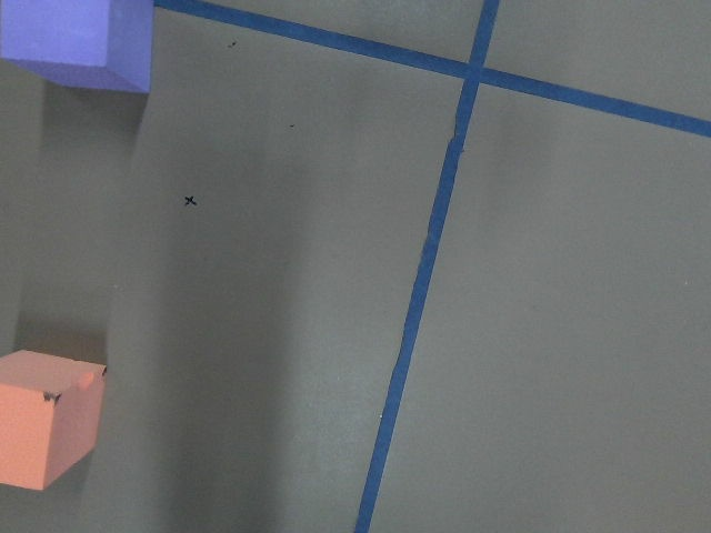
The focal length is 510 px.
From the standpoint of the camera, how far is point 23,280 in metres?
0.350

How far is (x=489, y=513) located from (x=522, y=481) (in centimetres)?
3.3

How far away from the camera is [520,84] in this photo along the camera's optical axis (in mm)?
341

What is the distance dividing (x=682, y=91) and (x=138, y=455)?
17.68 inches

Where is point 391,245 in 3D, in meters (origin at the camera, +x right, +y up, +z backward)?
(0.024, 0.013, -0.350)

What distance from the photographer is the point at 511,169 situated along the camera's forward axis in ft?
1.136

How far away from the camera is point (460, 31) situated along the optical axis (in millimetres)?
338

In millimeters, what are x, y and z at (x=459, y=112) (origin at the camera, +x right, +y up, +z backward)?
(68, 102, -343)

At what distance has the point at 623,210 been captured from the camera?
349 millimetres

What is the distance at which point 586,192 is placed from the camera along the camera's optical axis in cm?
34.8

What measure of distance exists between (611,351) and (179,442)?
0.309m

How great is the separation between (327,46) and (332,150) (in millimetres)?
68

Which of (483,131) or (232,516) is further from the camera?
(232,516)

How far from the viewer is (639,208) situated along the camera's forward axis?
34.9cm

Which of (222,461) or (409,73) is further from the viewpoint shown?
(222,461)

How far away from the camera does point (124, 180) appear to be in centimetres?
34.5

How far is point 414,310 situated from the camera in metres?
0.354

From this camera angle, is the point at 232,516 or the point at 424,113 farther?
the point at 232,516

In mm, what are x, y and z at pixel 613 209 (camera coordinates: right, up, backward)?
(175, 38, -349)

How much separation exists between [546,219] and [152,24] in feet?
0.955

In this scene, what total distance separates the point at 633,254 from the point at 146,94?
346 mm
